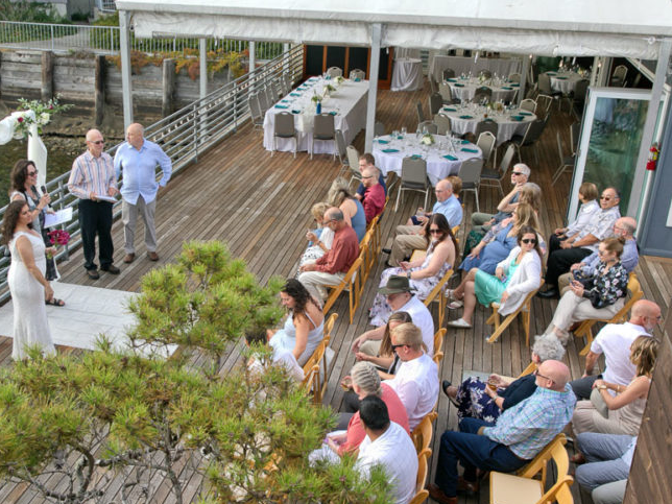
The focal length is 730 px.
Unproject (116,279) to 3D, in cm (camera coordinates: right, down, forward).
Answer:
(-229, 28, 747)

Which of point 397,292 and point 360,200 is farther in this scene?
point 360,200

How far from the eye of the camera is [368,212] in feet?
25.8

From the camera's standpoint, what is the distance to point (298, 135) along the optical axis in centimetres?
1205

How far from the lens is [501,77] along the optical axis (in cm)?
1797

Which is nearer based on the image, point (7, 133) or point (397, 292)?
point (397, 292)

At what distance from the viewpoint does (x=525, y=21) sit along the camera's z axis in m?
8.52

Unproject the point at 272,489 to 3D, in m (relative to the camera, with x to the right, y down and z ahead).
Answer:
(-0.21, 0.78, 2.39)

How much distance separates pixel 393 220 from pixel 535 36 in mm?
2738

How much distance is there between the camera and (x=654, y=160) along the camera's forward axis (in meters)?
8.60

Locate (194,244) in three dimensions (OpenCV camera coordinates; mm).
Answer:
(-759, -39, 3872)

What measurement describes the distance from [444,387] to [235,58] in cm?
1706

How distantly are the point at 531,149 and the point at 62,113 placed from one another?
15258mm

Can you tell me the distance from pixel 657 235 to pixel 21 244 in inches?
276

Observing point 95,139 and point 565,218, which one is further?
point 565,218

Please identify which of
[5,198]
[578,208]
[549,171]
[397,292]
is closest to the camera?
[397,292]

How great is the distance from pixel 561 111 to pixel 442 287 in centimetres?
1074

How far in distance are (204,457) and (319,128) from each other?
30.3 feet

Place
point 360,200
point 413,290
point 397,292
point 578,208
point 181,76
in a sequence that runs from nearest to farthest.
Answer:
1. point 397,292
2. point 413,290
3. point 360,200
4. point 578,208
5. point 181,76

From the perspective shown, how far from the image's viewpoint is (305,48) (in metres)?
18.4

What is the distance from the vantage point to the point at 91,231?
7327 millimetres

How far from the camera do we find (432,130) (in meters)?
11.4

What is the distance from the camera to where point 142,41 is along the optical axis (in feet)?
72.9
